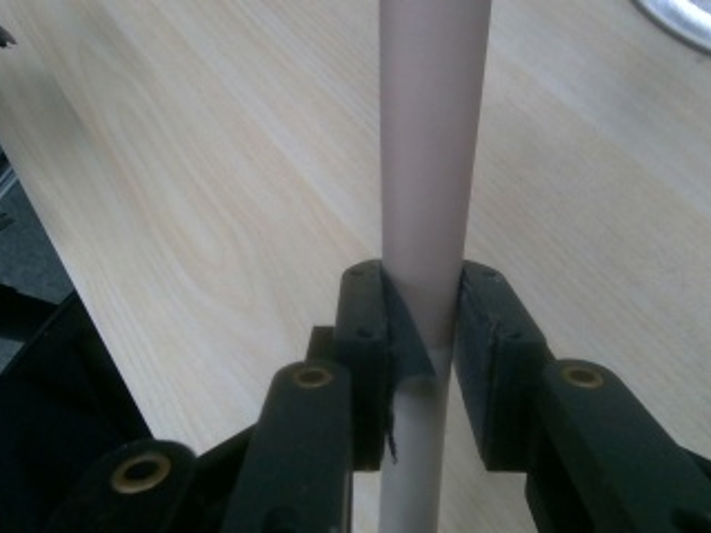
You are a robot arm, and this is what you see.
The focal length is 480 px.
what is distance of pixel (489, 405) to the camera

From where the picture was taken, pixel (489, 405) is about 76 millimetres away.

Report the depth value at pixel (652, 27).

Pixel (652, 27) appears at a camera distance of 149 millimetres.

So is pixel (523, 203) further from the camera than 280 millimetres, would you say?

No

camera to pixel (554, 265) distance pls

The camera sees pixel (554, 265) at a depth of 148 millimetres.

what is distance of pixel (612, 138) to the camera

As far as I can tell, pixel (612, 138) is 148 millimetres from the camera.

